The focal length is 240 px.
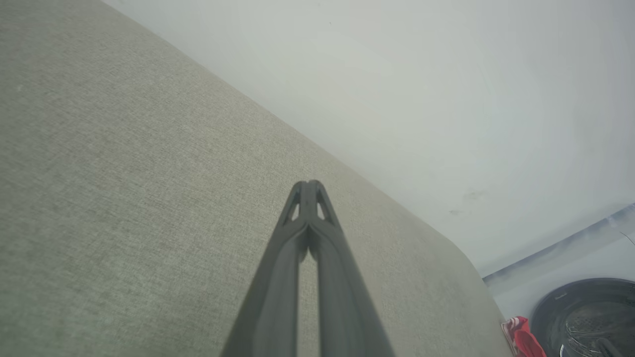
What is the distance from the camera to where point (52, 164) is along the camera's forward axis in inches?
6.19

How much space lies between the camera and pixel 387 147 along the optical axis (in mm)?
714

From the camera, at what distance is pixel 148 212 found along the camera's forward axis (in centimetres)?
17.8

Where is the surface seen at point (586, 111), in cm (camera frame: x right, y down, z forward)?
(74.9, -15.9, 64.2)

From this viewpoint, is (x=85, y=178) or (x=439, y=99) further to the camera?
(x=439, y=99)

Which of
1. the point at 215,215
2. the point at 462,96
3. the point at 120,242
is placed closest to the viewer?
the point at 120,242

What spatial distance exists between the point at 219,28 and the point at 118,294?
570mm

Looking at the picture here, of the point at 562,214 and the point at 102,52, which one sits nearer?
the point at 102,52

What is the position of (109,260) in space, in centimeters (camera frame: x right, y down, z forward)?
(-12.9, 5.7, 14.6)

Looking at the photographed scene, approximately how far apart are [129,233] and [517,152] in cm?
92.6

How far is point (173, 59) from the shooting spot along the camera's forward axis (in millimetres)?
346

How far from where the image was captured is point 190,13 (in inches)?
20.73

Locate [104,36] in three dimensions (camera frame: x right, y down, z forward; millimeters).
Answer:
(-257, -160, 282)

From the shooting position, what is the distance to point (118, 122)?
211 mm

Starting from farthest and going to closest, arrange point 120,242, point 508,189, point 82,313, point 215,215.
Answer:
point 508,189 > point 215,215 > point 120,242 > point 82,313

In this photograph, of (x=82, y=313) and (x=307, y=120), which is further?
(x=307, y=120)

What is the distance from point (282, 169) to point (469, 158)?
65.7 cm

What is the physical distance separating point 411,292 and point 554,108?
0.702 metres

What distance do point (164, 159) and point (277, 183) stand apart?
4.72 inches

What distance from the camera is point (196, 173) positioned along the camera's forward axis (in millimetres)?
227

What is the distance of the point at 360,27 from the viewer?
540mm

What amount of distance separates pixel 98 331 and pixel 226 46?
0.583 meters

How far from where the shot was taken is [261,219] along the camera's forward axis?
240 millimetres
